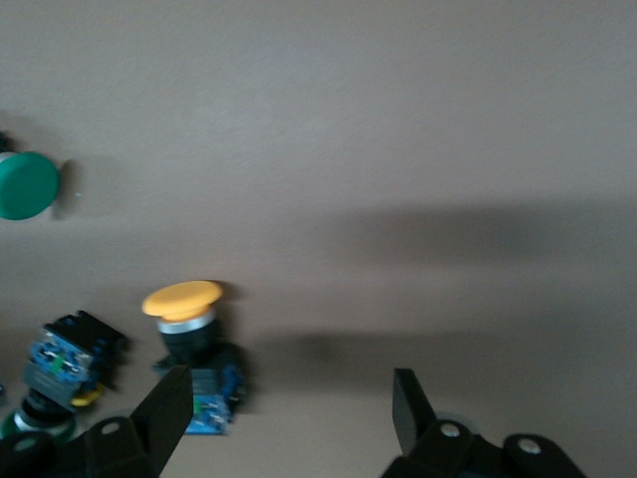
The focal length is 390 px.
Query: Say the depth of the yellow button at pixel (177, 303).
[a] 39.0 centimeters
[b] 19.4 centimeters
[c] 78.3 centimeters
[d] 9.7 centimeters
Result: b
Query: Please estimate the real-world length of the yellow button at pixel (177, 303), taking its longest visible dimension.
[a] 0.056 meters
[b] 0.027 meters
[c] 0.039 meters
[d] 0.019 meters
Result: c
